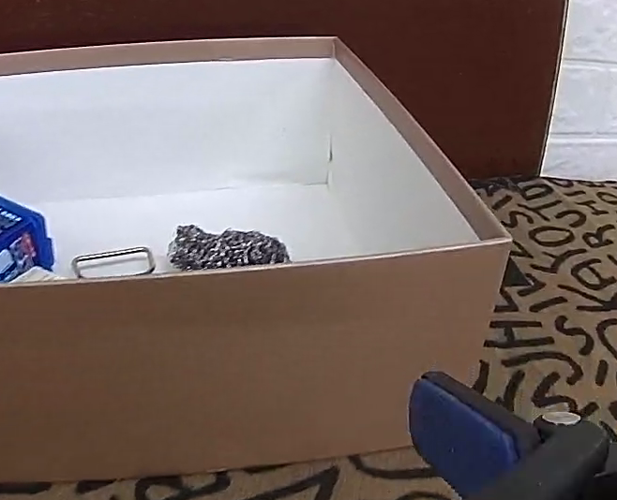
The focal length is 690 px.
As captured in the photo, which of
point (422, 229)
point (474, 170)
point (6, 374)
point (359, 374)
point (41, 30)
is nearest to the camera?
point (6, 374)

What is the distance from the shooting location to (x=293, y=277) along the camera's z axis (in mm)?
254

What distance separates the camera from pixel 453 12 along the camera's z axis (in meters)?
0.526

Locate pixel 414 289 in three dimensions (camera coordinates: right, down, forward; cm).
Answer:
(4.2, 1.6, 27.4)

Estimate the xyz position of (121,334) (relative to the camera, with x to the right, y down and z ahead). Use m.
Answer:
(-0.068, 0.032, 0.251)

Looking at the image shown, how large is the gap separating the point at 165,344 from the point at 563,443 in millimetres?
190

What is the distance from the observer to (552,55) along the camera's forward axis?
1.843 ft

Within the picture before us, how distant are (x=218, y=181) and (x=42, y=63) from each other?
158mm

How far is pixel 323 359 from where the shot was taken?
0.928 ft

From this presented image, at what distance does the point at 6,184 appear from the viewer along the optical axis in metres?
0.479

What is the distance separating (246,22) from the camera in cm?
49.7

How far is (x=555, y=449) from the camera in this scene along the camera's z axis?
88mm

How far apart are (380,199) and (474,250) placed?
0.530 ft

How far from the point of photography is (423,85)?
0.552 meters

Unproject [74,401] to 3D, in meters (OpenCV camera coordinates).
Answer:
(-0.092, 0.062, 0.266)

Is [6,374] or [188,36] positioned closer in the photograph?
[6,374]

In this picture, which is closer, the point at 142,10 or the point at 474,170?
the point at 142,10

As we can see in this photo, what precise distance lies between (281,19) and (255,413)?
0.319 metres

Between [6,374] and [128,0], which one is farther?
[128,0]

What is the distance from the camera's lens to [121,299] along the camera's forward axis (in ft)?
0.791

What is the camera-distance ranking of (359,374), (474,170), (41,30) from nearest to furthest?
1. (359,374)
2. (41,30)
3. (474,170)

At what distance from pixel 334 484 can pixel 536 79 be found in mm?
404
